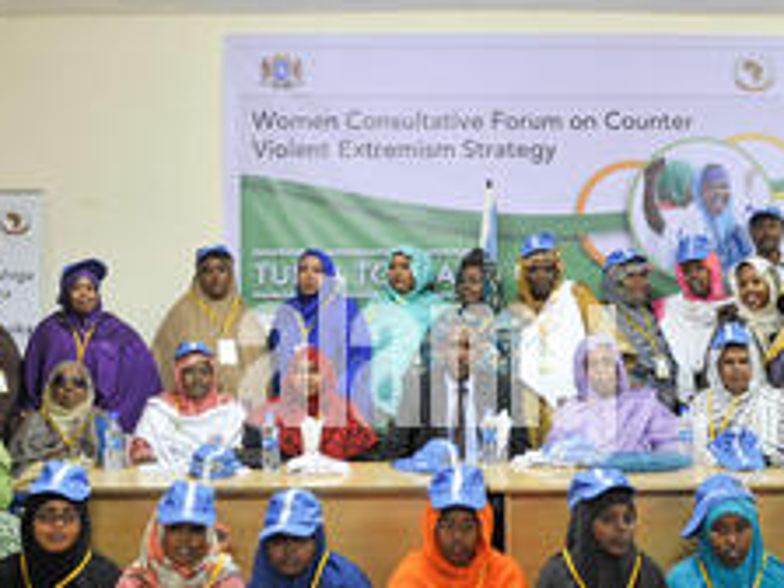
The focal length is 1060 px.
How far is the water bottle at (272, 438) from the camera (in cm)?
390.8
